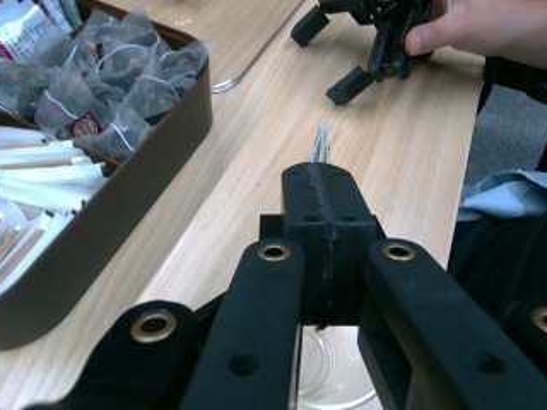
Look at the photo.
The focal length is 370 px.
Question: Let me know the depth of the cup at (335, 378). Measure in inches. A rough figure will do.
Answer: 9 in

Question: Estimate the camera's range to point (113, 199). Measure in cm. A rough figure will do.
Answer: 23 cm

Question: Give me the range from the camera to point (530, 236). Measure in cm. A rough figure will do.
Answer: 31 cm

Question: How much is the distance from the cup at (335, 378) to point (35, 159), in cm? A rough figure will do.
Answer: 23 cm

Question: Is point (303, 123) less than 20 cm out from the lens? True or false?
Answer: false

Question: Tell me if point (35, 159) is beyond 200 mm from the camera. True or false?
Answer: true

